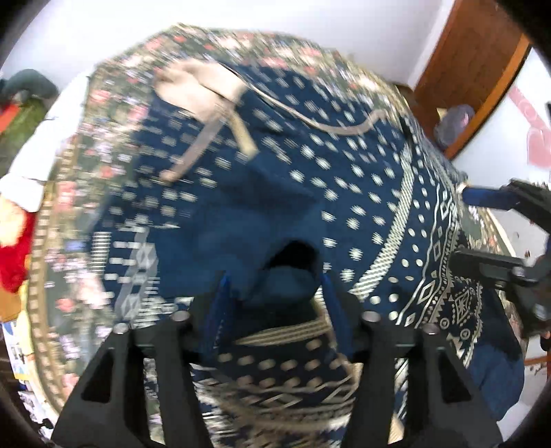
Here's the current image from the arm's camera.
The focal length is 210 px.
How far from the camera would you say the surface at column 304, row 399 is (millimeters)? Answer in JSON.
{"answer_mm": 125}

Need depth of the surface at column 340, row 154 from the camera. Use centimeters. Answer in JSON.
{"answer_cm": 23.6}

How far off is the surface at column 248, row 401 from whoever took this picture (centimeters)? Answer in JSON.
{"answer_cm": 13.2}

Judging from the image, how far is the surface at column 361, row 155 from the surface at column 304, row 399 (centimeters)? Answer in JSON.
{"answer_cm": 26.5}

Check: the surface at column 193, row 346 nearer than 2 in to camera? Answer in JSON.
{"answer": false}

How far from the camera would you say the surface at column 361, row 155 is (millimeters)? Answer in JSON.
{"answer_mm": 238}

